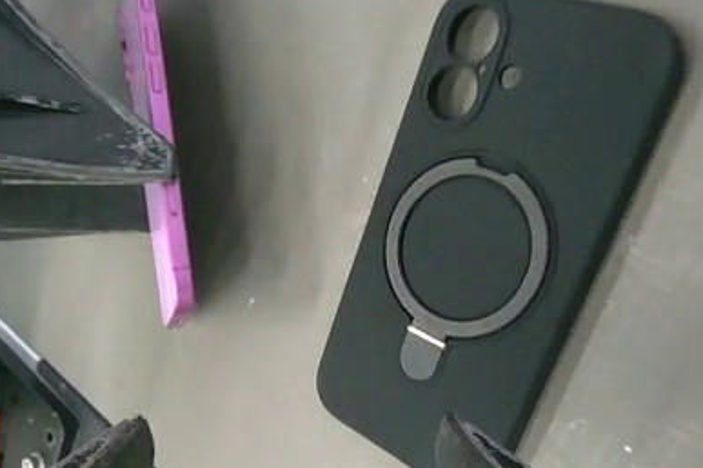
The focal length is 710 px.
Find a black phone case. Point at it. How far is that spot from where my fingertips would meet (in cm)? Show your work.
Where the fingertips would meet: at (294, 434), depth ~ 14.9 cm
Black phone case: at (504, 196), depth ~ 21.0 cm
Ahead = object depth - fingertip depth = 21.0 - 14.9 = 6.1 cm
Right of the fingertips ~ 6.0 cm
Down from the fingertips ~ -6.2 cm
Total distance = sqrt(ahead**2 + right**2 + down**2) = sqrt(6.1**2 + 6.0**2 + (-6.2)**2) = 10.6 cm
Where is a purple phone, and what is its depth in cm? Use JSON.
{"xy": [140, 15], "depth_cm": 25.5}
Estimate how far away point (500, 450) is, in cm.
12.5
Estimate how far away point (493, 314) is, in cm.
21.4
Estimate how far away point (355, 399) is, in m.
0.252
